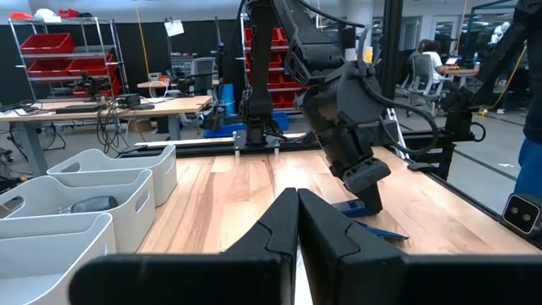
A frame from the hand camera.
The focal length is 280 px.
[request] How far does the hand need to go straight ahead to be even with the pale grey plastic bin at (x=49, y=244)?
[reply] 17.6 cm
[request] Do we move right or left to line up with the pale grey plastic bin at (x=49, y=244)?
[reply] Left
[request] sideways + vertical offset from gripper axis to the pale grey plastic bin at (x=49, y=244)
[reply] Left: 28.4 cm and down: 15.9 cm
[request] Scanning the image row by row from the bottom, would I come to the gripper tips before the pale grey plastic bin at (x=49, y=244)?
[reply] No
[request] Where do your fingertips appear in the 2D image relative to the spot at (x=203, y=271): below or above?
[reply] Above
